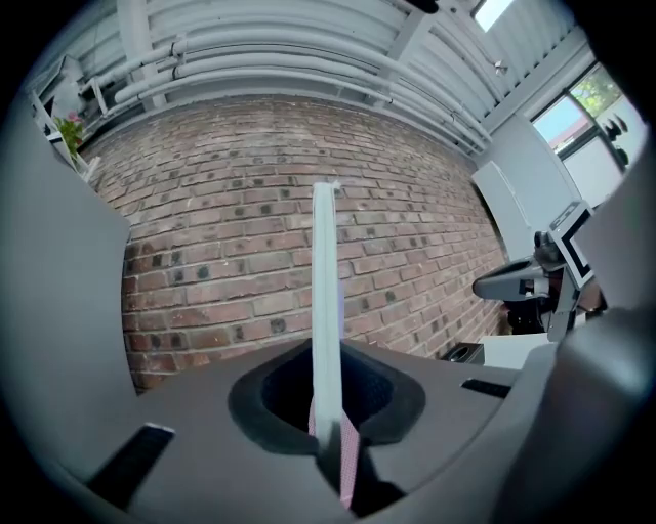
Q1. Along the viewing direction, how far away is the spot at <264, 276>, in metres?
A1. About 0.408 metres

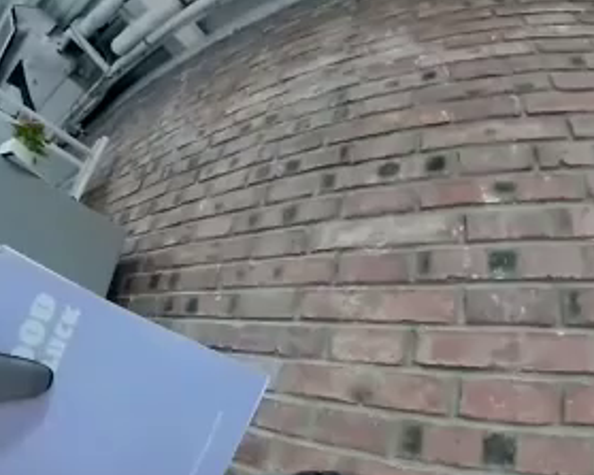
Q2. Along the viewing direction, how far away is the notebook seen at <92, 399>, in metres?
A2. About 0.214 metres

